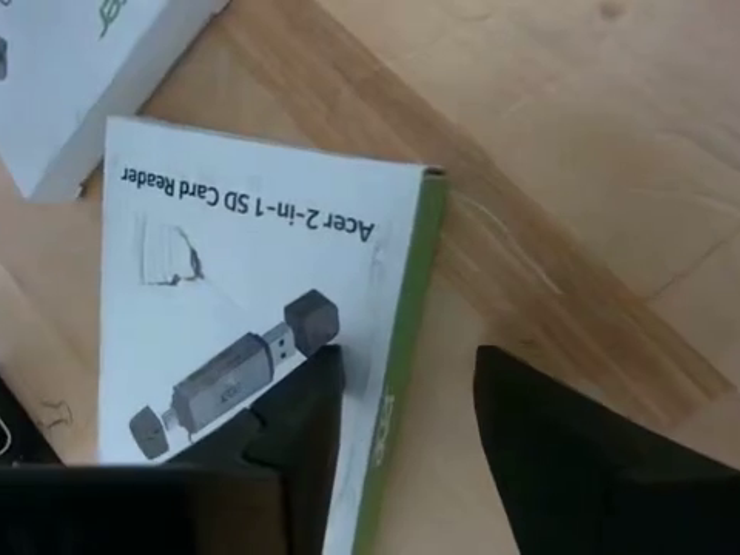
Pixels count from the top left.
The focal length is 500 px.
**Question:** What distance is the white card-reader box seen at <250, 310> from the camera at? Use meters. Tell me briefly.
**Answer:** About 0.10 metres.

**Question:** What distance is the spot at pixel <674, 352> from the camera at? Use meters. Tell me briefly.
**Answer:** About 0.08 metres.

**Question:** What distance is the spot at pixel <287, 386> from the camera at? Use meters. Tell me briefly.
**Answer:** About 0.08 metres.

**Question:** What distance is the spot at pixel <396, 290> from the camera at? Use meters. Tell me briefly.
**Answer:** About 0.09 metres.

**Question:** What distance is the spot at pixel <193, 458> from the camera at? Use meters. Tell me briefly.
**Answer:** About 0.06 metres.

